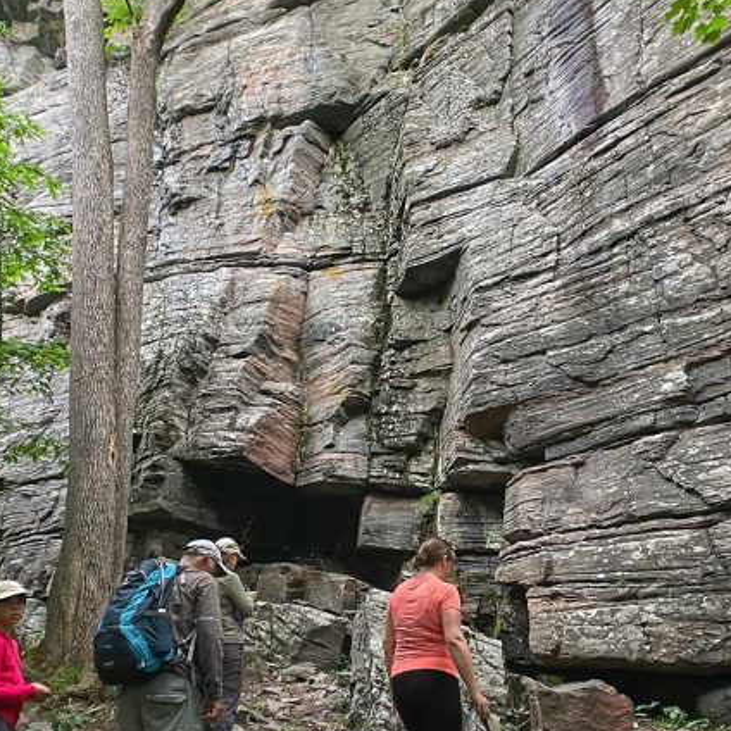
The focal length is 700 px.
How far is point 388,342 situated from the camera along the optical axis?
1353 cm

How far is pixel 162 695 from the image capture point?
3906 mm

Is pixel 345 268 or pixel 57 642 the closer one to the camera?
pixel 57 642

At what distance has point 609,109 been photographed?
1065 centimetres

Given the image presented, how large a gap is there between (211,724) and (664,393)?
6.14 metres

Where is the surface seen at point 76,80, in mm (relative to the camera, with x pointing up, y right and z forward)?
(4423, -4469, 11254)

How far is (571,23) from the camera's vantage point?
40.0 ft

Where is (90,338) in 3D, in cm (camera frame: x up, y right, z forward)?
(36, -373, 976)

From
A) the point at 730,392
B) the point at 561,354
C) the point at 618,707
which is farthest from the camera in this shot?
the point at 561,354

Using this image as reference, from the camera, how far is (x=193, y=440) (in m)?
13.1

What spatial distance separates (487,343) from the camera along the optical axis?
10845 millimetres

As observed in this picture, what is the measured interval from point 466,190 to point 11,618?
34.2 ft

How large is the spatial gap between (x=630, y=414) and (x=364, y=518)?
220 inches

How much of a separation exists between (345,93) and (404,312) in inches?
244

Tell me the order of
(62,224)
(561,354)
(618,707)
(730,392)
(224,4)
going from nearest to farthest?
(618,707) < (730,392) < (561,354) < (62,224) < (224,4)

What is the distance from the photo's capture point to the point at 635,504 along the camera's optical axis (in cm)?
816

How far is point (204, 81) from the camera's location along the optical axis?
18300 mm

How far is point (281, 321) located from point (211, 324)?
1398mm

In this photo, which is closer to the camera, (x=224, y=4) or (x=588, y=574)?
(x=588, y=574)

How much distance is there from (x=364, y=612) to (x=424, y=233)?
7444mm

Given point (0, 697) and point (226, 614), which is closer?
point (0, 697)

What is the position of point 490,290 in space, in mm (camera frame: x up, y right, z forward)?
(1203, 2026, 11278)

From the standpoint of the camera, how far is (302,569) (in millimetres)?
12249
